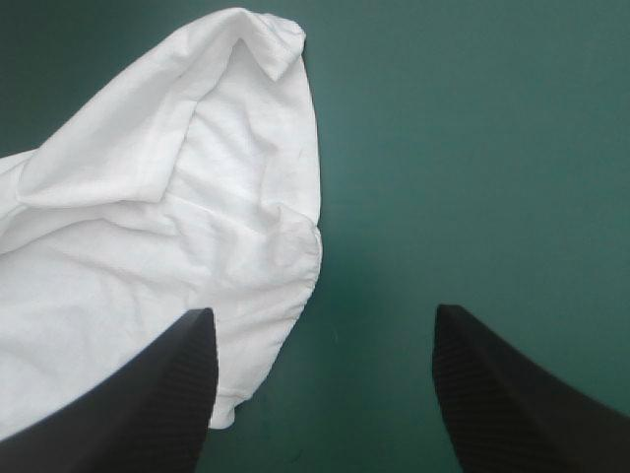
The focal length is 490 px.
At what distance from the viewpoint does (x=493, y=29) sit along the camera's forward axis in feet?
0.992

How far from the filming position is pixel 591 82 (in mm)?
298

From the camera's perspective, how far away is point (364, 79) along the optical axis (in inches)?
11.90

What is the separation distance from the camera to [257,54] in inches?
11.61

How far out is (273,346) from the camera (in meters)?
0.290

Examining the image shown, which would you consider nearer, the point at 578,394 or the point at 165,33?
the point at 578,394

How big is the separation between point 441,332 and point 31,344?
27.2cm

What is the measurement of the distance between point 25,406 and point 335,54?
11.09 inches

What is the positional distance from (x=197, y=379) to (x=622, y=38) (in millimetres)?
322

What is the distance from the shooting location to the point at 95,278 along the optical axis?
0.296 meters

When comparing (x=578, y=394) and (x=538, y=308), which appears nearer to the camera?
(x=578, y=394)

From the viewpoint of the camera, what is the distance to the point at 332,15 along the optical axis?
0.306 m

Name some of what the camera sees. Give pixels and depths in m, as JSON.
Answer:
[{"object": "T-shirt", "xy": [149, 227], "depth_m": 0.298}, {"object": "bare cover", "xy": [251, 236], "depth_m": 0.295}]

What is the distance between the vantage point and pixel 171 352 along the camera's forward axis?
95mm

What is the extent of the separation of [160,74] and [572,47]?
0.251 meters

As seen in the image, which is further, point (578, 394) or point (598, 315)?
point (598, 315)

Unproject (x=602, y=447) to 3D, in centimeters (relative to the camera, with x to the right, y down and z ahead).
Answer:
(3.7, 3.0, 6.3)

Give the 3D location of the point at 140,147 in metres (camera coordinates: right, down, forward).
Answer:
(-0.107, -0.041, 0.302)
